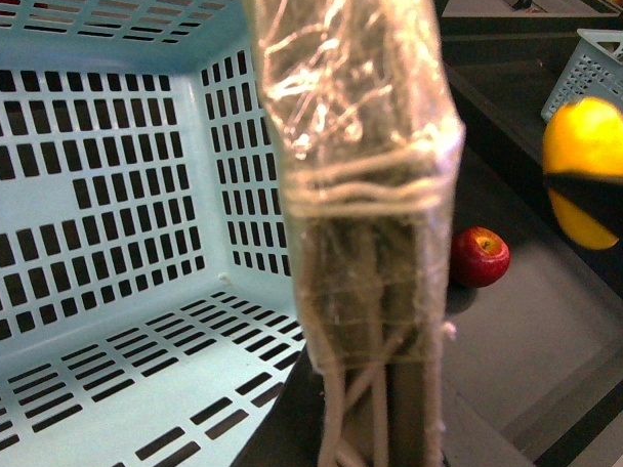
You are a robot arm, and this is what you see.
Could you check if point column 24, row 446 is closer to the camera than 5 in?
No.
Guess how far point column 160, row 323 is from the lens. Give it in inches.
12.1
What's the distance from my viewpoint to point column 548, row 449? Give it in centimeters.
45.4
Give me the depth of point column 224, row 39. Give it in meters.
0.284
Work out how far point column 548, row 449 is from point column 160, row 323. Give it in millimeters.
446
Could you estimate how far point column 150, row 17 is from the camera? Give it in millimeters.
242
